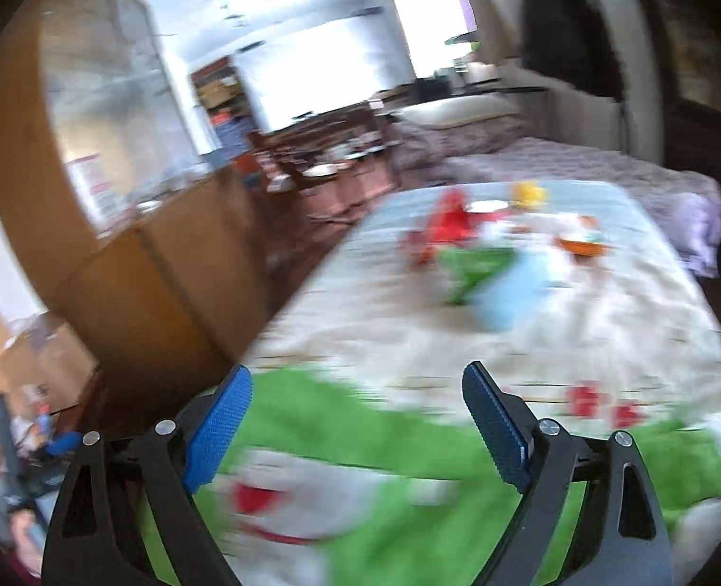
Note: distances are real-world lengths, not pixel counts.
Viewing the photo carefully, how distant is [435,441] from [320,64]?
3799mm

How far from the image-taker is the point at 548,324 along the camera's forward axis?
20.9 centimetres

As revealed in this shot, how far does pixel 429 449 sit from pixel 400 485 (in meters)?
0.03

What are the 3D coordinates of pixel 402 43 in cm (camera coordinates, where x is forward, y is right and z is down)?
(263.2, 52.8, -307.7)

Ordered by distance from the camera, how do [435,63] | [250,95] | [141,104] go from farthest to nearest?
[250,95] → [435,63] → [141,104]

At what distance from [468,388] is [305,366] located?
0.18m

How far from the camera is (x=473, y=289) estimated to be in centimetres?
24.4

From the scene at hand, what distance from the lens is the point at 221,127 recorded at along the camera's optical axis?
3020 mm

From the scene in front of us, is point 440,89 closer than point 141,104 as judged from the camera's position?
No

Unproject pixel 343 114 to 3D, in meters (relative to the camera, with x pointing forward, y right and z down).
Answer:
(1.864, -0.123, -1.296)

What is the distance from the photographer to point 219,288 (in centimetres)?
86.4

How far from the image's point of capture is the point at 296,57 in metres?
2.60

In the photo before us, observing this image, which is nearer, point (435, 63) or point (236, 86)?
point (435, 63)

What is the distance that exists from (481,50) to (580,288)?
6.202 feet

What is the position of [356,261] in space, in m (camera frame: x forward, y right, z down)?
(0.405, -0.006, -0.044)

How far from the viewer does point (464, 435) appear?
162mm

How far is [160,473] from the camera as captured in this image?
0.153 feet

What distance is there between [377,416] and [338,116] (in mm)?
2173

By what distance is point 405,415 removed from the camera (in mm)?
187

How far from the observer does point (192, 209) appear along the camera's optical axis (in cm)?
82.6

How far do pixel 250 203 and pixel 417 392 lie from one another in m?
1.75

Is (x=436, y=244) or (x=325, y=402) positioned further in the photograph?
(x=436, y=244)

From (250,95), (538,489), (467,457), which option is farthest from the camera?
(250,95)
